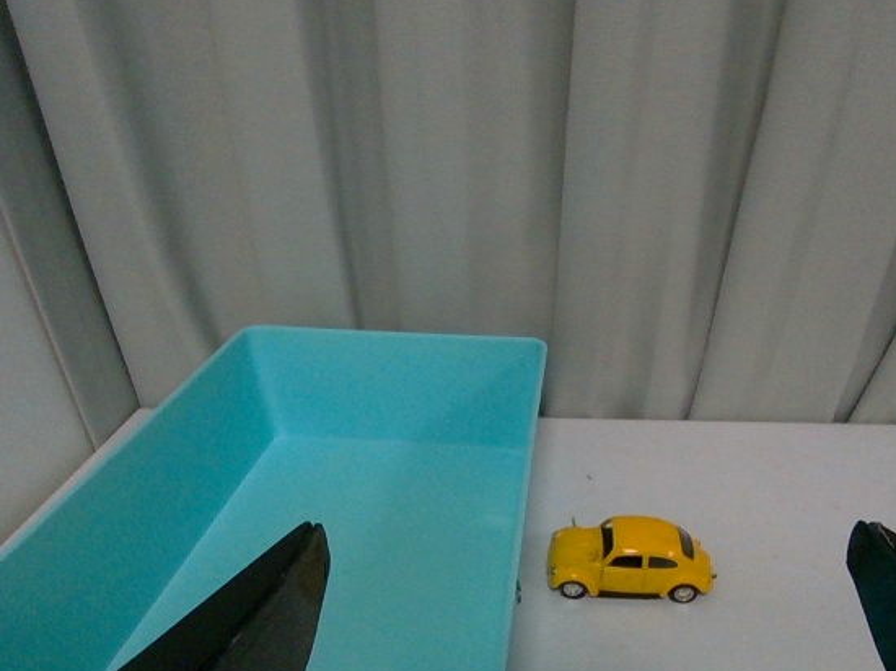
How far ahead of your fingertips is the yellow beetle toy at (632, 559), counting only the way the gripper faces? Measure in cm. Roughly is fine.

Approx. 22 centimeters.

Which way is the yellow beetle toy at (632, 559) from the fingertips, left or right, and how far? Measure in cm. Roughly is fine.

Best guess: 6 centimeters to the right.

